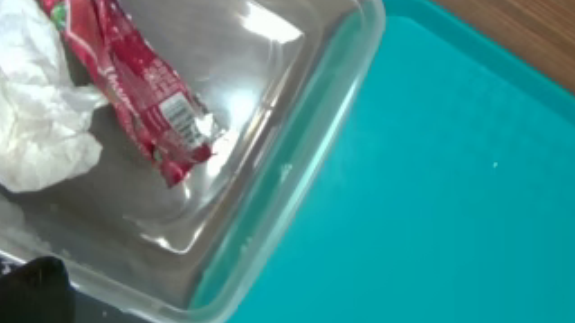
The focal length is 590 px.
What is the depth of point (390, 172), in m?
0.402
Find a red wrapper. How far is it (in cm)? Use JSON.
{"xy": [163, 116], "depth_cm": 32.1}
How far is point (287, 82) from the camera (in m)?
0.379
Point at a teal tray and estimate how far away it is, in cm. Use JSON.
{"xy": [438, 296], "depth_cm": 40.7}
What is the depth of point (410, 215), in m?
0.404
